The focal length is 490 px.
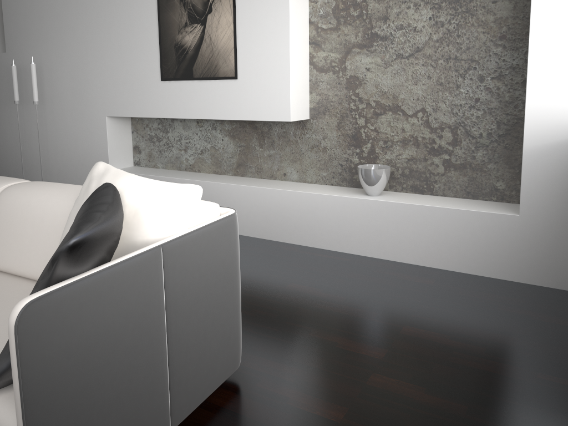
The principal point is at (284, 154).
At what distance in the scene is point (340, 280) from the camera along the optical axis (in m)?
2.82

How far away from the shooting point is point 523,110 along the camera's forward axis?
9.48ft

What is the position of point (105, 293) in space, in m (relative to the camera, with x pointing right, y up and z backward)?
(-0.46, -0.35, -1.25)

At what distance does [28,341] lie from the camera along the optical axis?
1064 millimetres

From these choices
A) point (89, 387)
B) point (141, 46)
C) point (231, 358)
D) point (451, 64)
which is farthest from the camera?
point (141, 46)

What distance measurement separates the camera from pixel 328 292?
8.73 feet

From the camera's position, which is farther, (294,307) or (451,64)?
(451,64)

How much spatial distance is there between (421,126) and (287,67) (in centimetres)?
97

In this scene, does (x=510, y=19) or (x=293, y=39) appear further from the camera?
(x=293, y=39)

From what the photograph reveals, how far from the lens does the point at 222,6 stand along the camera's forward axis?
3.52m

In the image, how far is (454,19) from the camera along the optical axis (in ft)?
9.89

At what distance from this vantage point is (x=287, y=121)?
3699 mm

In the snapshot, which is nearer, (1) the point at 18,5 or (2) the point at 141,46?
(2) the point at 141,46

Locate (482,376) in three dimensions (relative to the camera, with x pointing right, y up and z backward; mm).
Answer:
(761, -854, -1874)

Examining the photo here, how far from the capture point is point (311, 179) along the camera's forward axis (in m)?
3.66

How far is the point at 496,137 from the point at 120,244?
233 cm

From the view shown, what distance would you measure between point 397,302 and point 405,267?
20.4 inches

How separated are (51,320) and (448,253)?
7.82 ft

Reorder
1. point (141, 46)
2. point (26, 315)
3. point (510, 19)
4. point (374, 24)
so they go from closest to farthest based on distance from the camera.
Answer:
point (26, 315)
point (510, 19)
point (374, 24)
point (141, 46)

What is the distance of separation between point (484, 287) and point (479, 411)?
43.8 inches

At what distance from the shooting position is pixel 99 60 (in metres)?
4.24

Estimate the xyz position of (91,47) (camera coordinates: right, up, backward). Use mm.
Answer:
(-1684, 930, -4266)

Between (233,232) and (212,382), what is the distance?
1.71ft
